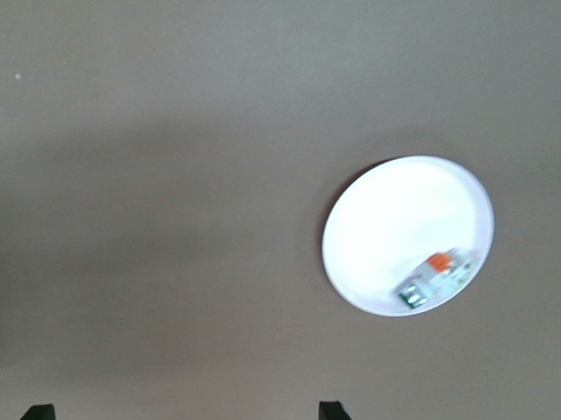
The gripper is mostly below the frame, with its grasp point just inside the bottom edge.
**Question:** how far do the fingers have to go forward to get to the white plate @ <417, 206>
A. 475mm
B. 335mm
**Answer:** B.

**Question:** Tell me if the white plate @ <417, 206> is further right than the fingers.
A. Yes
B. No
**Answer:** A.

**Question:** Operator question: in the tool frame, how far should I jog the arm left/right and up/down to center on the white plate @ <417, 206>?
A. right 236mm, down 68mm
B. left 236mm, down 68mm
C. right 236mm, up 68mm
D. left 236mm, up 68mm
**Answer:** C.

